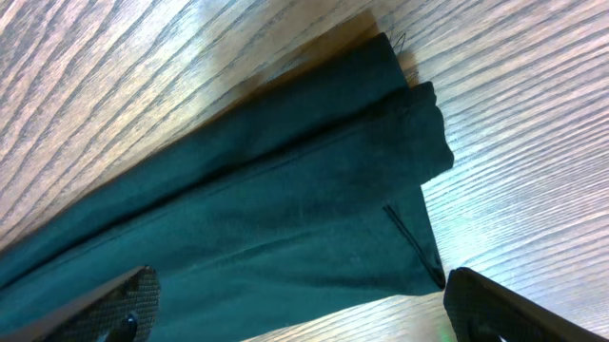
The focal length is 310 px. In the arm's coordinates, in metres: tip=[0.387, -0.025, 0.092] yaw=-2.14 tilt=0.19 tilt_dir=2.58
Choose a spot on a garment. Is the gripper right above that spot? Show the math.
Garment: pixel (269, 213)
Going straight down, the gripper lands at: (302, 137)
Offset right in the picture ~ -0.020 m
Offset up in the picture ~ -0.053 m
Picture right, in the arm's axes = (cos(yaw), sin(yaw)) = (cos(-2.14), sin(-2.14)) = (-0.539, -0.842)
Picture up, in the arm's axes = (-sin(yaw), cos(yaw)) = (0.842, -0.539)
Move = offset right * picture right + offset up * picture up = -0.020 * (-0.539, -0.842) + (-0.053) * (0.842, -0.539) = (-0.034, 0.045) m
Target = tip + move = (0.387, -0.025) + (-0.034, 0.045) = (0.353, 0.020) m
Distance to move = sqrt((-0.034)**2 + 0.045**2) = 0.056 m
Lined up (within 0.02 m)? 0.056 >= 0.02, so no
